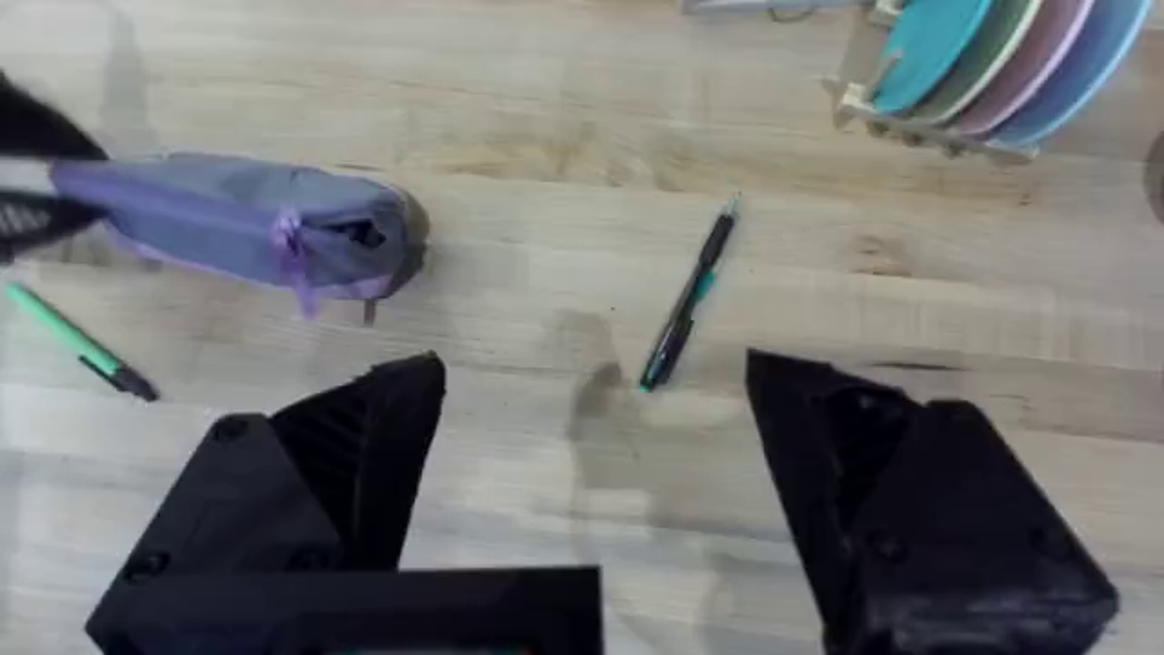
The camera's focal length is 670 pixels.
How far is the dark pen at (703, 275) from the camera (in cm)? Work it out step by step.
Real size ≈ 14.3 cm
Endpoints: (648, 390), (739, 201)
Apparent size = sqrt((739 - 648)^2 + (390 - 201)^2) = 210 px
Distance = focal length * real size / apparent size = 670 * 14.3 / 210 = 45.6 cm
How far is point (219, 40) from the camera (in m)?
0.501
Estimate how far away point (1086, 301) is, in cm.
42.8
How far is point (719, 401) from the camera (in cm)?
44.0
